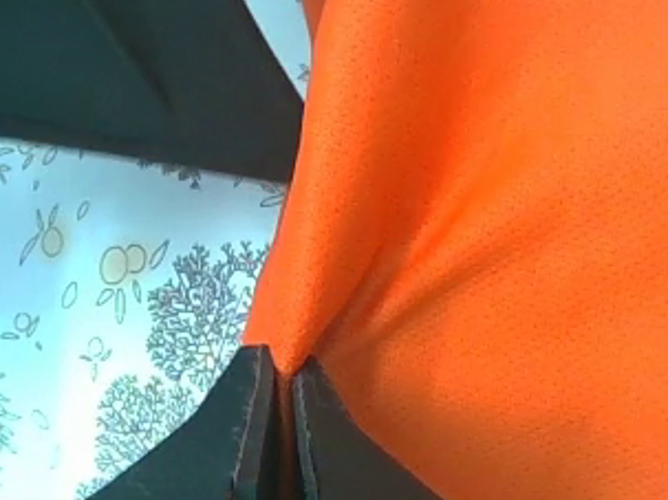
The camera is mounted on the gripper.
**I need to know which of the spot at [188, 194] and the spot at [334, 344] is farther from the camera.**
The spot at [188, 194].

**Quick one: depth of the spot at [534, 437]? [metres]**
Roughly 0.163 metres.

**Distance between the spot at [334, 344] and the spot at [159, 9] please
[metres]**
Roughly 0.069 metres.

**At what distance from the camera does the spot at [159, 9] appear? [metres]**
Roughly 0.156 metres.

